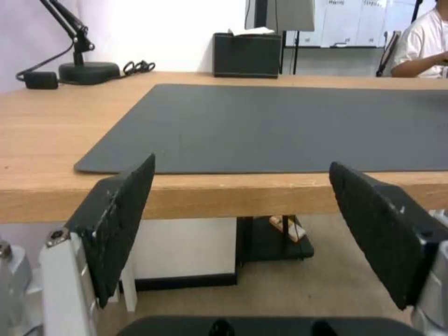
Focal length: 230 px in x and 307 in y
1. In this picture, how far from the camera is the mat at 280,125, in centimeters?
about 33.9 centimeters
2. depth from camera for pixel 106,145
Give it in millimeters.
about 262 millimeters
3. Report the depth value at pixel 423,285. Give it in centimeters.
about 7.6 centimeters
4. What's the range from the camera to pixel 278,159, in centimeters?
about 24.9 centimeters
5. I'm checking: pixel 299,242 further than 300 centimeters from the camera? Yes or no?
no
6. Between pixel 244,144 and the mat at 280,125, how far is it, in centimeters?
about 8.4 centimeters
